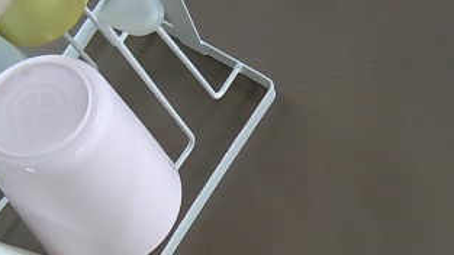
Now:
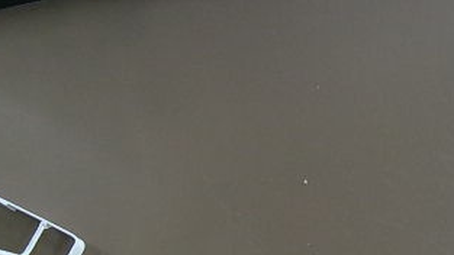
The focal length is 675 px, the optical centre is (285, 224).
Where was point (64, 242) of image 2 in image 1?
[254, 91]
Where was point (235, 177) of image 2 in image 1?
[434, 38]
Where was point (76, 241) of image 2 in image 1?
[269, 88]
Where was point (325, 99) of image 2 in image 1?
out of view
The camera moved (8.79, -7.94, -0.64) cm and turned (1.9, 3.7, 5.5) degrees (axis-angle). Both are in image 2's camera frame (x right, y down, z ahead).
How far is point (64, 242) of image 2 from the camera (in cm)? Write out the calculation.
Match in image 1: (254, 91)
Lens distortion: small
With the camera's turn undone = (254, 91) rotated by (-1.9, -3.7, -5.5) degrees = (199, 119)
Disparity in x = 199 - 64 = 135 px
Pixels from centre = 199 - 285 = -86 px
Depth = (focal length · move right - pixels from centre · move ahead) / disparity = (675 · 8.79 - (-86) · (-0.64)) / 135 = (5933.25 - 55.04) / 135 = 5878.21 / 135 = 43.5 cm
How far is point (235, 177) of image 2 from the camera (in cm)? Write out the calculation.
Match in image 1: (434, 38)
Lens distortion: small
With the camera's turn undone = (434, 38) rotated by (-1.9, -3.7, -5.5) degrees = (371, 53)
Disparity in x = 371 - 235 = 136 px
Pixels from centre = 371 - 285 = 86 px
Depth = (focal length · move right - pixels from centre · move ahead) / disparity = (675 · 8.79 - 86 · (-0.64)) / 136 = (5933.25 - (-55.04)) / 136 = 5988.29 / 136 = 44.0 cm
